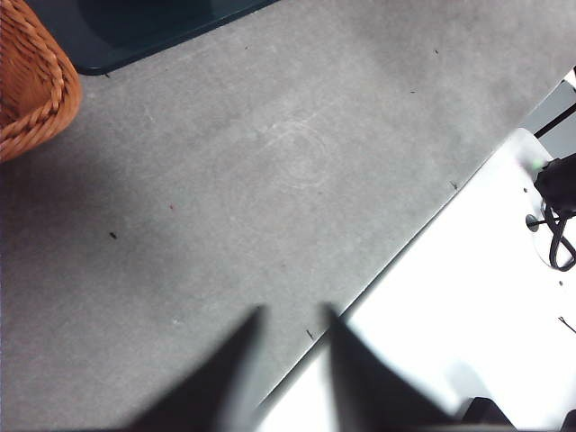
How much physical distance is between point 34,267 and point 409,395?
0.255m

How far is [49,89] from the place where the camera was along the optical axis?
229 millimetres

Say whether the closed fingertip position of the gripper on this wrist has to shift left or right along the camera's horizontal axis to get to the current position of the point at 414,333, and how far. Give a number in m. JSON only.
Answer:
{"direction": "right", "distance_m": 0.101}

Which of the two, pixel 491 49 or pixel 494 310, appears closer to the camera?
pixel 494 310

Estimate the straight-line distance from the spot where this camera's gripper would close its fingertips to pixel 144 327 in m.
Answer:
0.182

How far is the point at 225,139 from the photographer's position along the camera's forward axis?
1.080ft

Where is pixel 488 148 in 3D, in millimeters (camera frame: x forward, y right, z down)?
(453, 214, -75)

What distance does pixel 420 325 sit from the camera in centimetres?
35.5

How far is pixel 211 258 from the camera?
0.299 metres

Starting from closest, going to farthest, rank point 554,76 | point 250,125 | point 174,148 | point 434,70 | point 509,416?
point 174,148
point 250,125
point 509,416
point 434,70
point 554,76

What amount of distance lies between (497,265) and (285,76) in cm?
27.8

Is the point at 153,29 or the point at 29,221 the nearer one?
the point at 29,221

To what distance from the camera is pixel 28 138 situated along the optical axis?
0.703ft

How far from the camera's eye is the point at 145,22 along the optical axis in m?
0.325

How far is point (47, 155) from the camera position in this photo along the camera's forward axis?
0.273 metres

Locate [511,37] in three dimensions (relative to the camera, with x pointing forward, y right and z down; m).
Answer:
(0.532, 0.281, -0.233)

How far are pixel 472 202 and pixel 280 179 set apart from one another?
0.211 metres

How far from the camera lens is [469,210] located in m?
0.417

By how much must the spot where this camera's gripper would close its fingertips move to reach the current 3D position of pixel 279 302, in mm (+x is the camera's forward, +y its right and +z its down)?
(187, -13, 36)

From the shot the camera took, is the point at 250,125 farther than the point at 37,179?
Yes

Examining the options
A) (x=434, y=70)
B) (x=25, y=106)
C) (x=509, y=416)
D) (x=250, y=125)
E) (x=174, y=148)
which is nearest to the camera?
(x=25, y=106)

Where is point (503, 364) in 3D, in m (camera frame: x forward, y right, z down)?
(0.380, 0.193, 0.137)

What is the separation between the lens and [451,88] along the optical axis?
1.498 feet

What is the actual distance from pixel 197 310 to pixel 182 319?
1.2 cm

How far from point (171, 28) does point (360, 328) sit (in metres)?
0.288

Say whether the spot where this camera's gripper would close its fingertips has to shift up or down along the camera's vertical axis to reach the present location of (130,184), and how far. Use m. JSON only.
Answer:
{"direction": "up", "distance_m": 0.052}

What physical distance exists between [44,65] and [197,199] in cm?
12.5
